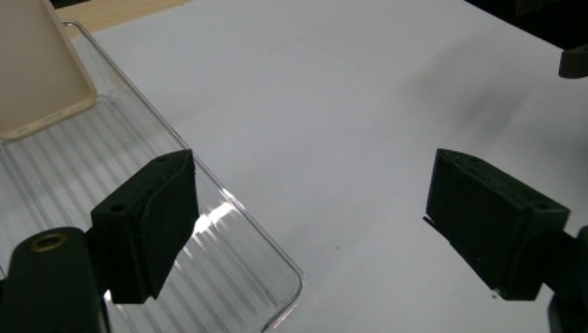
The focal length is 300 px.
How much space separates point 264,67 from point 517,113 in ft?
1.003

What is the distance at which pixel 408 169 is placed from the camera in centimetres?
28.4

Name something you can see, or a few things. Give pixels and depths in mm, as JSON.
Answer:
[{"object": "case", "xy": [33, 63], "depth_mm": 220}, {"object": "tray", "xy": [83, 160], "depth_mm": 240}]

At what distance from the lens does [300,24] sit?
39.2 centimetres

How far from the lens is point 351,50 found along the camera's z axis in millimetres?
376

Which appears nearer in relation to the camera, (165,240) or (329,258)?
(165,240)

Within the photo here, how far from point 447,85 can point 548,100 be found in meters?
0.138

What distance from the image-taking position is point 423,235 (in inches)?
9.80

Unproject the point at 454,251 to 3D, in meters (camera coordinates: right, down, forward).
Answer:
(0.131, 0.070, 0.245)

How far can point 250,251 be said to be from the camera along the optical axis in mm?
220

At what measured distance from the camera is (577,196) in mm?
298

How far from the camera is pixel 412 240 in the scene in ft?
0.803

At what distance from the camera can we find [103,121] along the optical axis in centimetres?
26.3

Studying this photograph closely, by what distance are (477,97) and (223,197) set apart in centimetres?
32.2

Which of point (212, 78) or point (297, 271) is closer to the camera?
point (297, 271)

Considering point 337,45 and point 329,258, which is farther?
point 337,45

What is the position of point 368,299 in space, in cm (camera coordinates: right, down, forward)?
(5.3, 9.5, 21.4)

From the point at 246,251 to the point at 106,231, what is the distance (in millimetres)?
161
